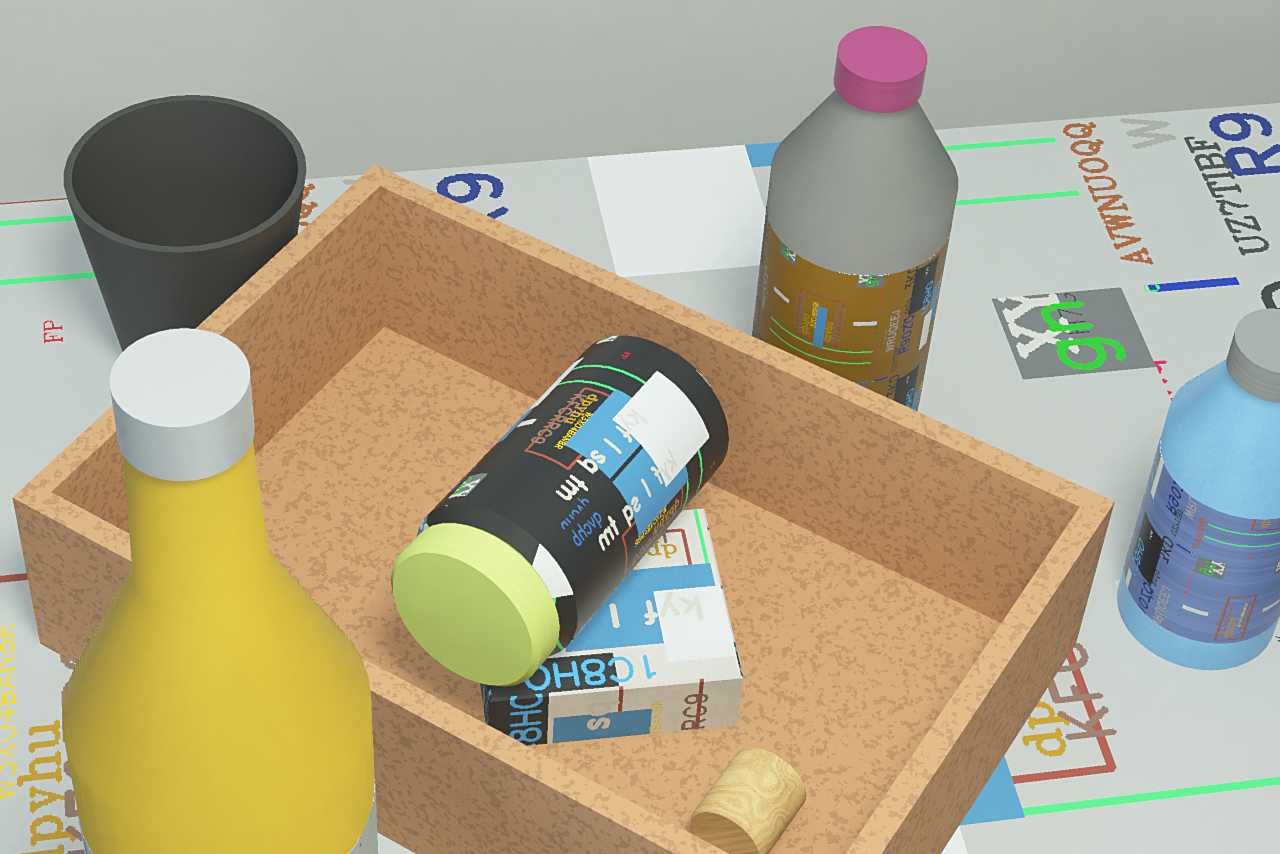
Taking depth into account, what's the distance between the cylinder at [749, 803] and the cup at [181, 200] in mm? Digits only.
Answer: 336
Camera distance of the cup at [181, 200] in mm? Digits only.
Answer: 978
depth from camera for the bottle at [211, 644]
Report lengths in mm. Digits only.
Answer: 593
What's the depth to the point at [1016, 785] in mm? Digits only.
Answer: 862
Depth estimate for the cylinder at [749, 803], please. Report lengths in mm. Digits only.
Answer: 815
